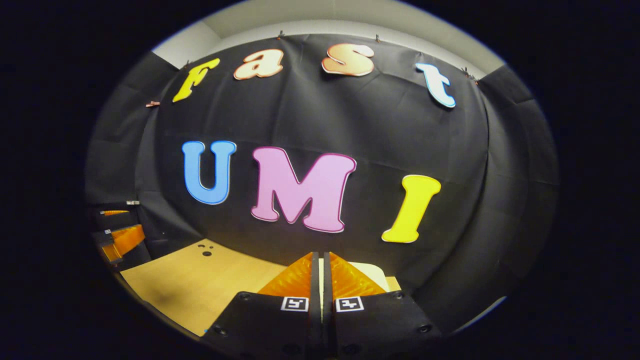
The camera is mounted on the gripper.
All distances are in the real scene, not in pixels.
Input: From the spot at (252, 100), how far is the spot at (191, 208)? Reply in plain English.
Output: Taking depth into account, the spot at (252, 100) and the spot at (191, 208) are 25.2 inches apart.
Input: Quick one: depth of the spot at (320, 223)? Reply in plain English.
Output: The camera sees the spot at (320, 223) at a depth of 21.5 inches.
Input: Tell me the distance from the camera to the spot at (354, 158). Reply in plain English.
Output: The camera sees the spot at (354, 158) at a depth of 19.2 inches.
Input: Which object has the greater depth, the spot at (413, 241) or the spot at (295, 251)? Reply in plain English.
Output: Of the spot at (413, 241) and the spot at (295, 251), the more remote from the camera is the spot at (295, 251).
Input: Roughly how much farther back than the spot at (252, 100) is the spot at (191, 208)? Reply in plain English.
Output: Relative to the spot at (252, 100), the spot at (191, 208) is further back by 5.0 inches.
